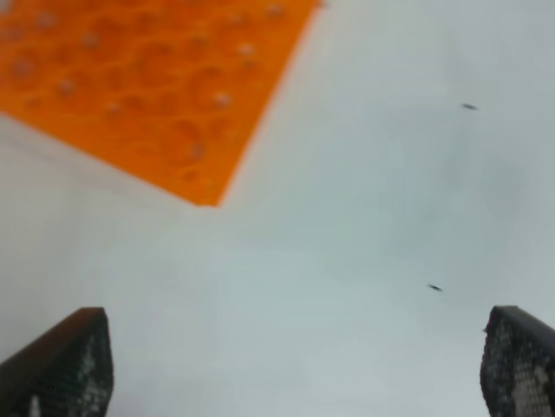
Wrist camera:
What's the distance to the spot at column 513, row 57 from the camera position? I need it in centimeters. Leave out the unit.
36.8
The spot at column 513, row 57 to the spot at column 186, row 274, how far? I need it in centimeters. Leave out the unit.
27.5
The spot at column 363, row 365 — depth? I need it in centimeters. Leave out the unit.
37.2
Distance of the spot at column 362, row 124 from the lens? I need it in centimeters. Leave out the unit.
37.5
